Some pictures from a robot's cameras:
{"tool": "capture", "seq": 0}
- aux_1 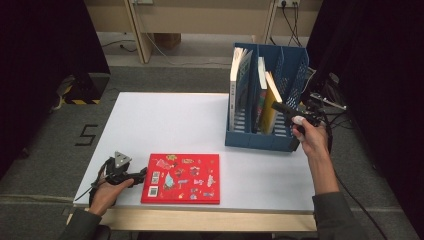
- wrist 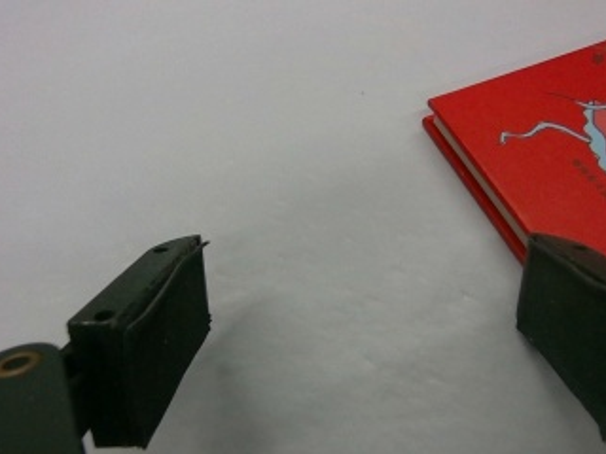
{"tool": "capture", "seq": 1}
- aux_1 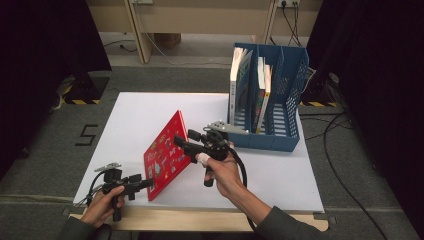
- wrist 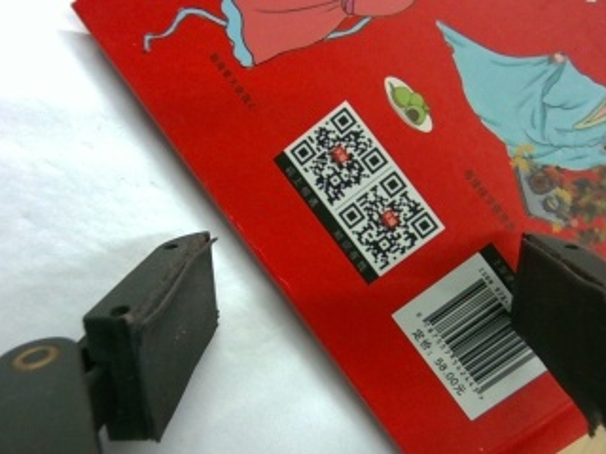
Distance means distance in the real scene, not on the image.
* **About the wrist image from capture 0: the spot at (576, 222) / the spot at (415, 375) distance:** 0.055 m
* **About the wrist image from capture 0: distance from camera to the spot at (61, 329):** 0.117 m
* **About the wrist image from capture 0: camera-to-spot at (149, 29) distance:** 0.191 m
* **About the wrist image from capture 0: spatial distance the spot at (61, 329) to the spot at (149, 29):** 0.139 m
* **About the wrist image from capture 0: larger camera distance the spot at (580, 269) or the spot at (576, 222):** The spot at (576, 222)
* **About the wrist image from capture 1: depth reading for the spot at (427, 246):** 0.102 m
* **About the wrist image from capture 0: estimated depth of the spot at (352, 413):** 0.094 m
